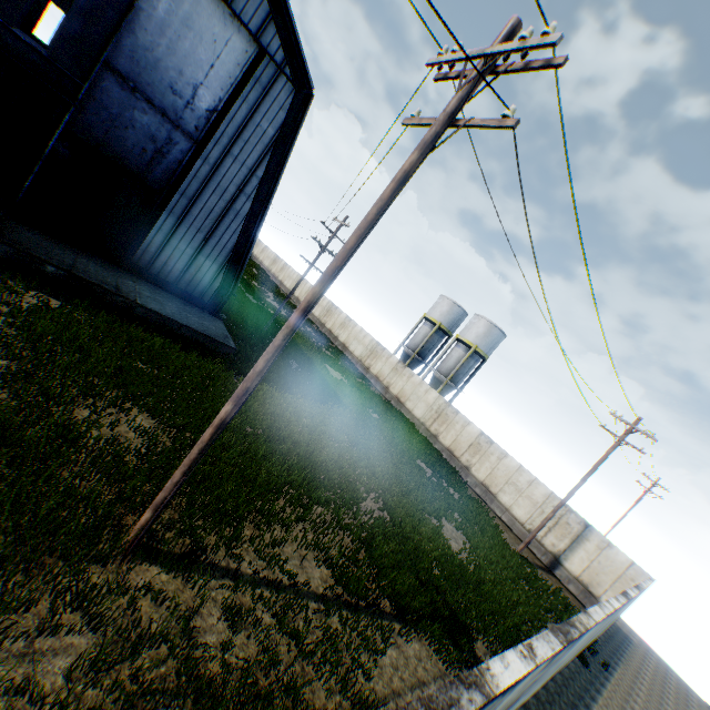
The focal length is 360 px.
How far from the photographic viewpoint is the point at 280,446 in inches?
461

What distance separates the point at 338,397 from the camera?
21797mm

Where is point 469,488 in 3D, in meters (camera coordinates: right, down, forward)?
(8.45, 9.84, 26.14)

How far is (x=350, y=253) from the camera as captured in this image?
5258 millimetres

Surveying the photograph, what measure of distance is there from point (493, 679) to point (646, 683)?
864 inches

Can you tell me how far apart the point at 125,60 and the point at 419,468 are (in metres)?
22.5

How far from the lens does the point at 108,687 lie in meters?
4.41

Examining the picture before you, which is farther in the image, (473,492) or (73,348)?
(473,492)

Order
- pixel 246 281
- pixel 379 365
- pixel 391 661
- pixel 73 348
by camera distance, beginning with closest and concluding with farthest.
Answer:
pixel 391 661, pixel 73 348, pixel 379 365, pixel 246 281

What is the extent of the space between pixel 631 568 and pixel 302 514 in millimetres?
20073

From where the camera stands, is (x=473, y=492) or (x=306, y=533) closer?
(x=306, y=533)

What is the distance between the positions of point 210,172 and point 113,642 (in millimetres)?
15950

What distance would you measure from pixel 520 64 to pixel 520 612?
15.6 metres

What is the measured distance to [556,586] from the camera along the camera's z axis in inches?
739

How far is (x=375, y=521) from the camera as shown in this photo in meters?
11.6

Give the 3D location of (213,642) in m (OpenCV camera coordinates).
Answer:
(-2.25, 4.57, 5.64)

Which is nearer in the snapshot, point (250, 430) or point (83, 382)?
point (83, 382)

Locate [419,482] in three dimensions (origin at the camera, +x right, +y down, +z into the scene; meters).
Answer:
(3.42, 6.70, 18.73)

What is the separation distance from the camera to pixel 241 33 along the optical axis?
13516 millimetres

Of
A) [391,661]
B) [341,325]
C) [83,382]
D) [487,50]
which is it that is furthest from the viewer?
[341,325]

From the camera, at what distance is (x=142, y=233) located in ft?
49.1

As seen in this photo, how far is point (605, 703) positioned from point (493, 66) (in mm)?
18911

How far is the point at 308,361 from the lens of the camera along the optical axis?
1000 inches
